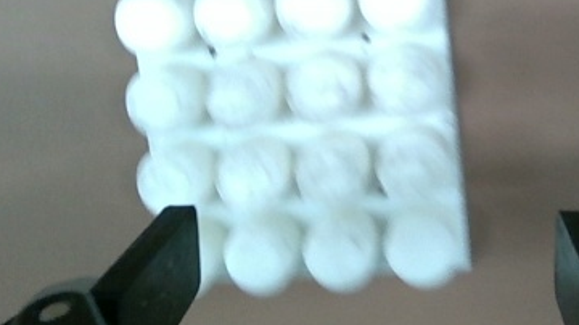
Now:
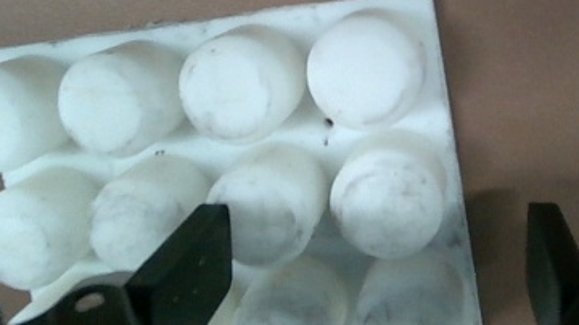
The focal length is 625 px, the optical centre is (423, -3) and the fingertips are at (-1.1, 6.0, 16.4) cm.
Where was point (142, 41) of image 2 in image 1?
out of view
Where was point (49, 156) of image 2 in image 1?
[179, 53]
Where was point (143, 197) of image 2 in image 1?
[247, 76]
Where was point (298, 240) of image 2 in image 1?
[346, 107]
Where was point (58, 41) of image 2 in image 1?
out of view
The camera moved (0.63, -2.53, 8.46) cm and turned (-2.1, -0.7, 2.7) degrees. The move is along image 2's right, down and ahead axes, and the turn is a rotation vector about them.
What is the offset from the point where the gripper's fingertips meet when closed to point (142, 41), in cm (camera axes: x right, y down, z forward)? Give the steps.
Same point in image 1: out of view, so can't triangulate
Depth by eye ≈ 16.3 cm
Right of the camera = (x - centre x) · depth / focal length = (142 - 423) · 16.3 / 625 = -7.3 cm
Down from the camera = (y - centre y) · depth / focal length = (41 - (-3)) · 16.3 / 625 = 1.1 cm
Offset = (right, down, depth) - fingertips = (-7.3, 1.1, 16.3) - (-1.1, 6.0, 16.4) = (-6.2, -4.9, -0.1) cm
Between the fingers? no
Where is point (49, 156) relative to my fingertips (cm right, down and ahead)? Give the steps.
Same point in image 1: (179, 53)
Lens distortion: small
Corrected for the turn = (179, 53) rotated by (2.1, 0.7, -2.7) degrees = (191, 41)
Shift in x = 191 - 49 = 142 px
Pixels from centre = 191 - 423 = -232 px
Depth = (focal length · move right - pixels from centre · move ahead) / shift = (625 · 0.63 - (-232) · 8.46) / 142 = (393.75 - (-1962.72)) / 142 = 2356.47 / 142 = 16.6 cm
Right of the camera ≈ -10.1 cm
Down from the camera ≈ 4.3 cm
Offset = (right, down, depth) - fingertips = (-10.1, 4.3, 16.6) - (-1.1, 6.0, 16.4) = (-9.0, -1.7, 0.2) cm
Between the fingers? no
